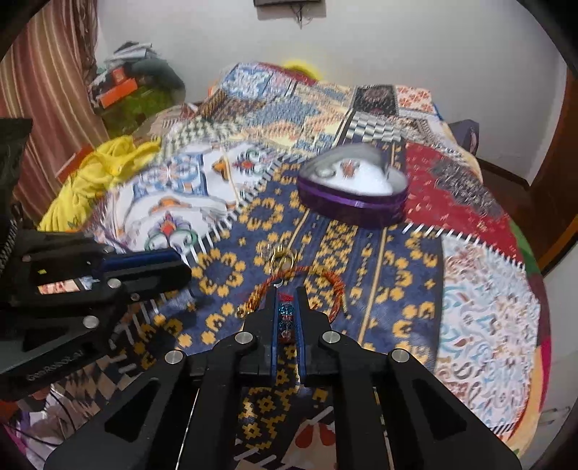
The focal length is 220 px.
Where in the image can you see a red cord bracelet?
(287, 274)

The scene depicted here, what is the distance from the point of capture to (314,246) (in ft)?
0.58

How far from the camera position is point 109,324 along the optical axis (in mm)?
68

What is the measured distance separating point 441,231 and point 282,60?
1.47 m

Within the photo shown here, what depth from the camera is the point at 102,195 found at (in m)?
0.47

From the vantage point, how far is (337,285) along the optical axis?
14.7 centimetres

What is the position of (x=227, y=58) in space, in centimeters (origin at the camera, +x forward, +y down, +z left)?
(112.0, -123.1, 37.5)

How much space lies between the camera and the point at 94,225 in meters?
0.23

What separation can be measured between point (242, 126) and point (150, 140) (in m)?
0.77

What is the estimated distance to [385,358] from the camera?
68 mm

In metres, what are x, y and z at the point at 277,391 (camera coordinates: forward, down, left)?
(0.101, 0.083, 0.003)

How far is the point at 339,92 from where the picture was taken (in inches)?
24.42

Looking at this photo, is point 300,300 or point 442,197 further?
point 442,197

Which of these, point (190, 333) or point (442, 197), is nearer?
point (190, 333)

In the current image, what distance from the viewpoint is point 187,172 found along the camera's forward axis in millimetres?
233

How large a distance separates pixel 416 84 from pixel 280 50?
876 mm

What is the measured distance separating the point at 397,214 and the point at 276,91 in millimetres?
551

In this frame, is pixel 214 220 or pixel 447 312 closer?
pixel 447 312
